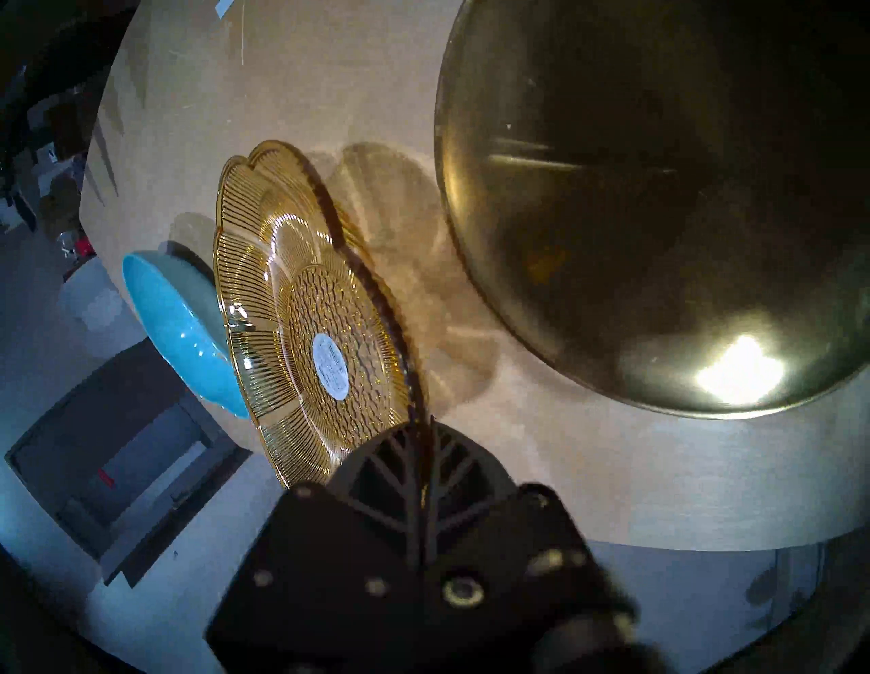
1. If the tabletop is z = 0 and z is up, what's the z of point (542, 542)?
About 5.1 inches.
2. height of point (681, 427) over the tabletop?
About 0.0 inches.
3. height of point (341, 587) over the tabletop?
About 6.1 inches.
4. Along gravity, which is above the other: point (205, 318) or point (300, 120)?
Point (205, 318).
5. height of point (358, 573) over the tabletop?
About 5.9 inches.
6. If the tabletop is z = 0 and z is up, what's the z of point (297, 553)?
About 6.1 inches.
